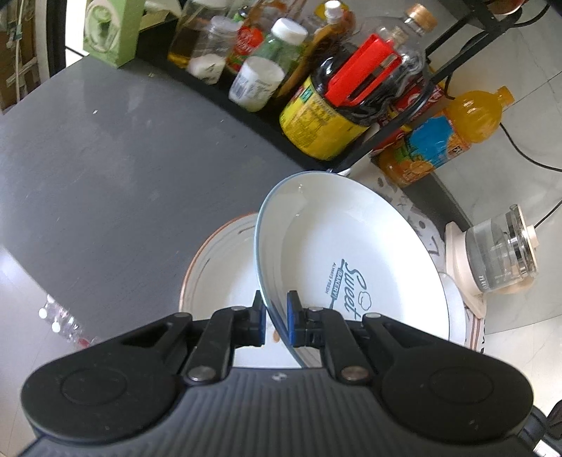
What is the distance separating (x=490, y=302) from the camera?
27.06 inches

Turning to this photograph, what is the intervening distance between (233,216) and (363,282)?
146mm

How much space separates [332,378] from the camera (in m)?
0.059

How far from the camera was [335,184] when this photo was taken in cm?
22.0

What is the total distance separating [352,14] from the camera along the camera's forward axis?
217 millimetres

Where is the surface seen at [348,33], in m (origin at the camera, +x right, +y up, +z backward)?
(0.082, 0.235, -0.233)

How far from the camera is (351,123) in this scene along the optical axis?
268 millimetres

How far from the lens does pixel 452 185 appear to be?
1.543 ft

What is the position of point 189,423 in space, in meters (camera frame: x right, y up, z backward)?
(-0.018, -0.039, -0.041)

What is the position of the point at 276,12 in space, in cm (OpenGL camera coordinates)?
(-0.3, 26.3, -22.8)

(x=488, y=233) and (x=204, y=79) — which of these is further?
(x=488, y=233)

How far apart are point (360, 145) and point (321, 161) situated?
54mm

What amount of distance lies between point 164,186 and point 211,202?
52mm

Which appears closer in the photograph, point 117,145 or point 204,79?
point 117,145

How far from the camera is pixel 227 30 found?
23.4 cm

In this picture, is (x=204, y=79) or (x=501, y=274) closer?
(x=204, y=79)

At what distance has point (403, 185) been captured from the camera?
434mm

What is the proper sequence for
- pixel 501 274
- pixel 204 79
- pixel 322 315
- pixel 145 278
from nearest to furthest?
pixel 322 315 < pixel 145 278 < pixel 204 79 < pixel 501 274

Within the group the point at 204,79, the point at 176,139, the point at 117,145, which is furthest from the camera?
the point at 204,79

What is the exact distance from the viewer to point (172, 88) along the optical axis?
287 mm

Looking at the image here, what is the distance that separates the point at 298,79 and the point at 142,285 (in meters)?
0.297

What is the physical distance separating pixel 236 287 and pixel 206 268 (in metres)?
0.038

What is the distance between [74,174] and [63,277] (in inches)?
4.05
